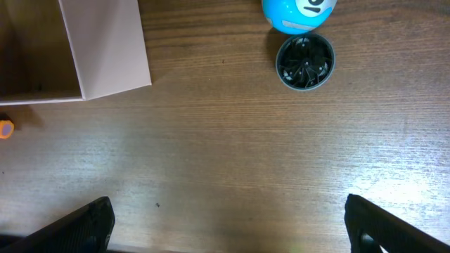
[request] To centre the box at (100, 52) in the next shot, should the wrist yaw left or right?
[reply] left
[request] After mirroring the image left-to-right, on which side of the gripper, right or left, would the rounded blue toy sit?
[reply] left
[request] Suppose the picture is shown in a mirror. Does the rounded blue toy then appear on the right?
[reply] no
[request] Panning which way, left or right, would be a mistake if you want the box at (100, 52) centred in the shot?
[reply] right
